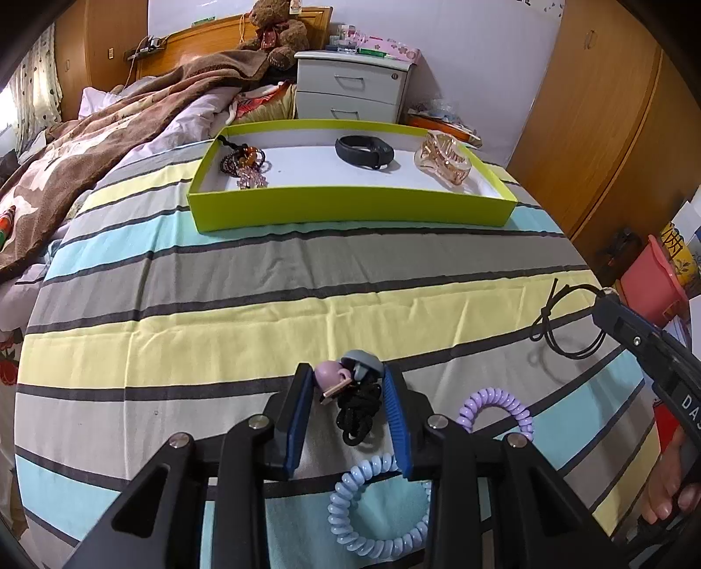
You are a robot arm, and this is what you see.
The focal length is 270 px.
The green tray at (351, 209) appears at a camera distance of 182 millimetres.
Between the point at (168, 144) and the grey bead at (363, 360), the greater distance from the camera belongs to the point at (168, 144).
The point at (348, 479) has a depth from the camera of 94 millimetres.
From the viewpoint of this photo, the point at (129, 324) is 124 millimetres away.
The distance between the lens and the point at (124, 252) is 154 millimetres.
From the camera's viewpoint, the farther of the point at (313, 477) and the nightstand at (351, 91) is the nightstand at (351, 91).
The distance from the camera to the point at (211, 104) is 514 millimetres.
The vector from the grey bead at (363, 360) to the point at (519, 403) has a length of 99 millimetres.
